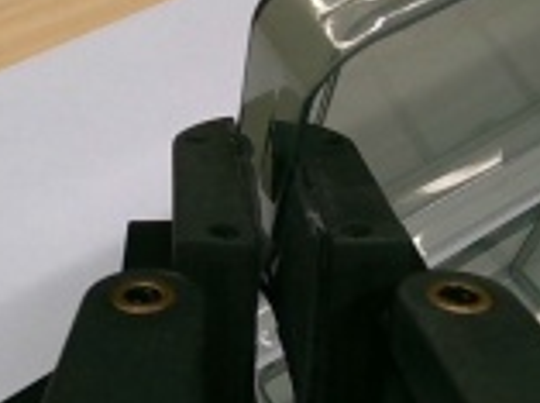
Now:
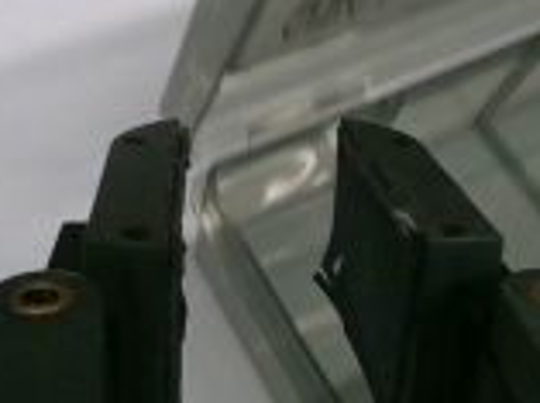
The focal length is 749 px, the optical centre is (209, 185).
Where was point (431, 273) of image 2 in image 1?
on the gripper
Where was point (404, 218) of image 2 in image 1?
on the gripper
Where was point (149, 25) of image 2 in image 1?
hidden
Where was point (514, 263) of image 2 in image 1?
out of view
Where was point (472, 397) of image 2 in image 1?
on the gripper
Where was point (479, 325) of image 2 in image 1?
on the gripper
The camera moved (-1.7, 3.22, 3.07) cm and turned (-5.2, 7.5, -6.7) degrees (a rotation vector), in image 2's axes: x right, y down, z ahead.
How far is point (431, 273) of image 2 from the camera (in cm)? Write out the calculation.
In image 1: it moves with the camera, so can't triangulate
Estimated depth ~ 7.8 cm
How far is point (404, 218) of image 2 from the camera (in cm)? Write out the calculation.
In image 1: it moves with the camera, so can't triangulate
Estimated depth ~ 8.3 cm
